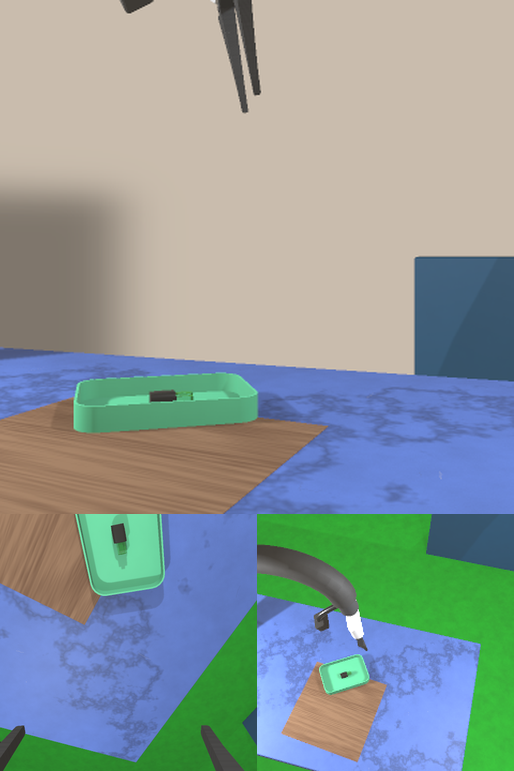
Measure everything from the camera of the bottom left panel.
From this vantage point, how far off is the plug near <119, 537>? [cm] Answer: 30.2 centimetres
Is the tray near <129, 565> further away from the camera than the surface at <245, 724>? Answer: no
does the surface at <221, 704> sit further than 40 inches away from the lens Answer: yes
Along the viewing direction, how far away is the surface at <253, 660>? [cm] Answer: 152.1 centimetres
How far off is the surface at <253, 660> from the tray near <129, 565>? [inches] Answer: 57.2 inches
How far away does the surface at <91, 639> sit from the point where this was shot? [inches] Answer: 15.3 inches
